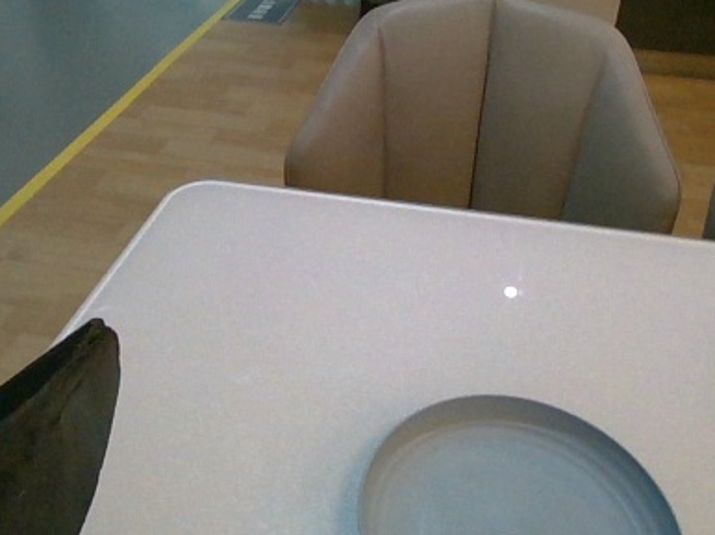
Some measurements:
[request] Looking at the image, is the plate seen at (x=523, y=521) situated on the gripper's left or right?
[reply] right
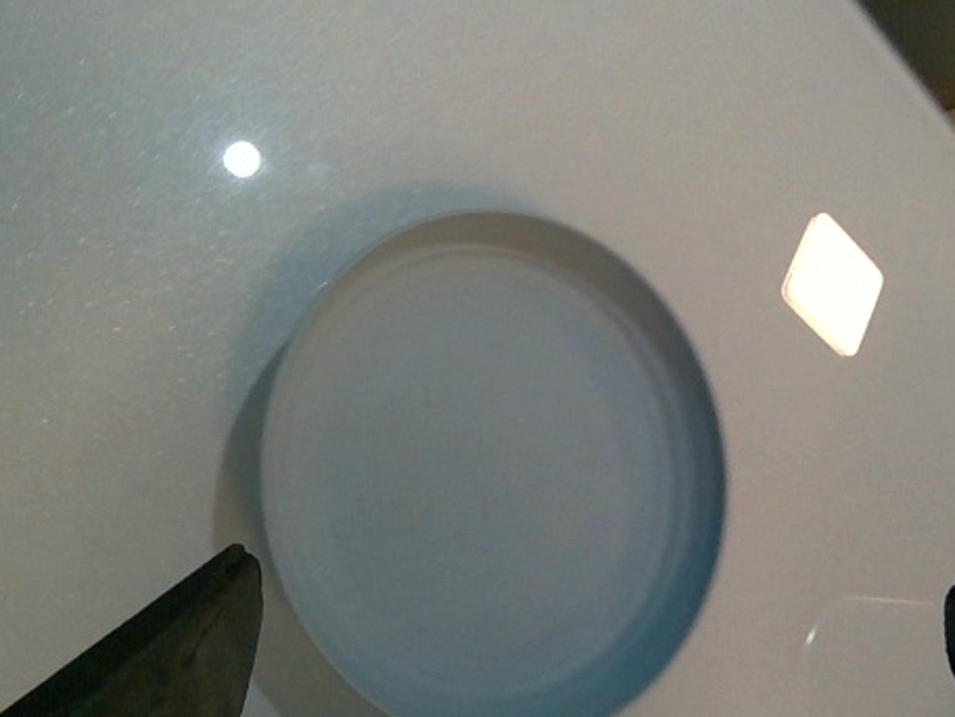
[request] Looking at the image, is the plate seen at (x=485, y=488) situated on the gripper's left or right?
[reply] left
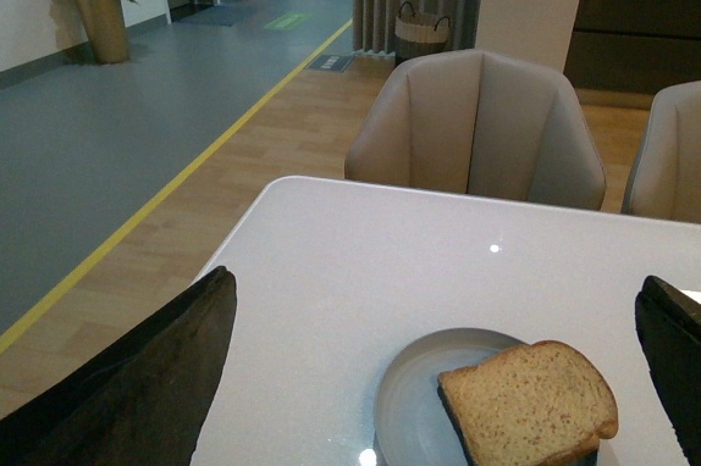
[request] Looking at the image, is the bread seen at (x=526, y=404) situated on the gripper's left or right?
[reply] right
